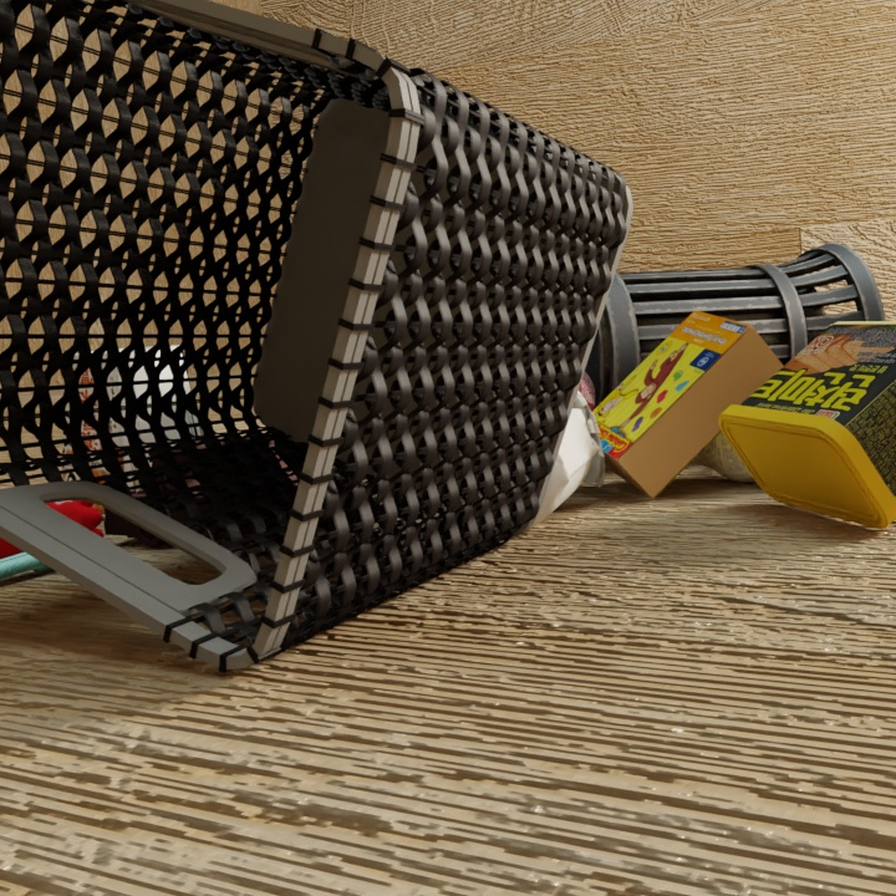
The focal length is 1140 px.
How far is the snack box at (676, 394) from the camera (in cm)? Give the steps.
Edges: (611, 468), (752, 327)
Real size ≈ 13.9 cm
Size in the image = √((752 - 611)² + (468 - 327)²) = 199 px
Distance from the camera = focal length · real size / size in the image = 1140 · 13.9 / 199 = 79.6 cm
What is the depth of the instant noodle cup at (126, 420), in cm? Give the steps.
Edges: (65, 415), (199, 416)
Real size ≈ 10.4 cm
Size in the image = √((199 - 65)² + (416 - 415)²) = 134 px
Distance from the camera = focal length · real size / size in the image = 1140 · 10.4 / 134 = 88.5 cm
